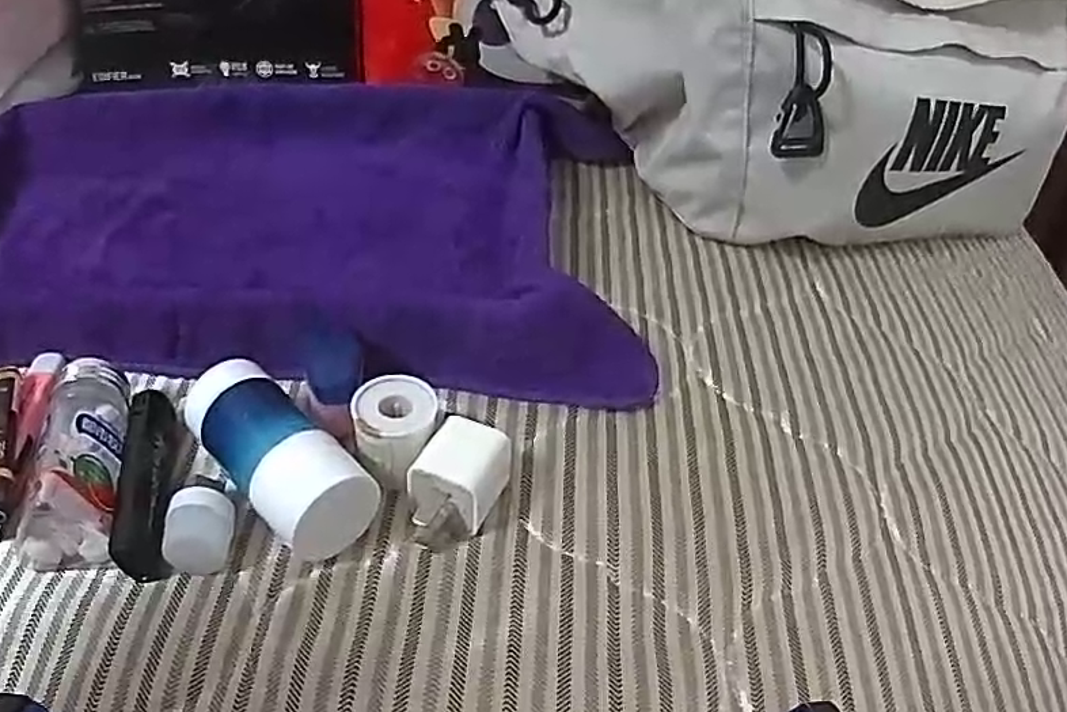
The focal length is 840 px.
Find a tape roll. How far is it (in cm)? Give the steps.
Pixel: (394, 412)
Edge pixels: (352, 405), (425, 445)
Apparent span = sqrt((425 - 352)^2 + (445 - 405)^2) = 83 px
True span ≈ 3.0 cm
Distance from the camera = focal length * true span / apparent span = 840 * 3.0 / 83 = 30.4 cm
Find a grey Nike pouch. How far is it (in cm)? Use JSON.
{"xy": [801, 68], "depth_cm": 33.0}
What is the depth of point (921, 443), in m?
0.315
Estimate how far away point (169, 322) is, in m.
0.324
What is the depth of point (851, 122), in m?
0.345
